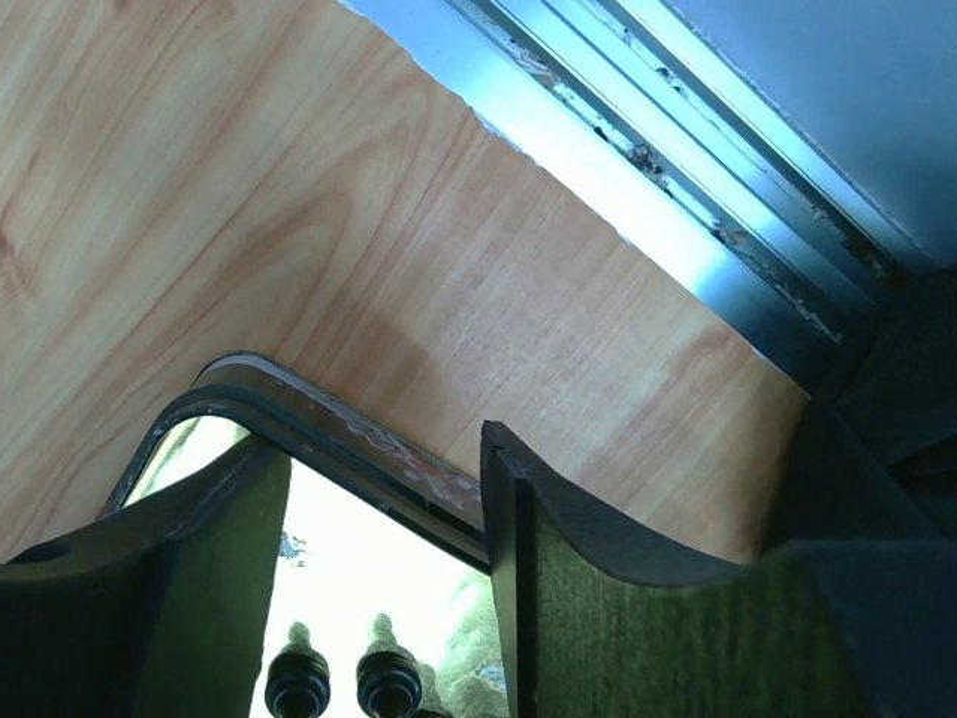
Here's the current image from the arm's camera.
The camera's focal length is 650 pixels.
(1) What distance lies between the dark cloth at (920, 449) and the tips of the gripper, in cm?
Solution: Around 13.2 cm to the dark cloth at (920, 449).
